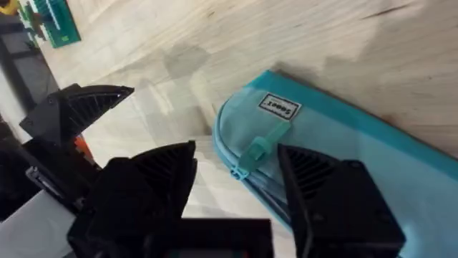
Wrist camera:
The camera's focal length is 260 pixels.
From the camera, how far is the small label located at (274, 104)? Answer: 23.1 centimeters.
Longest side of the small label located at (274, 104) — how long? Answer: 3.3 centimeters.
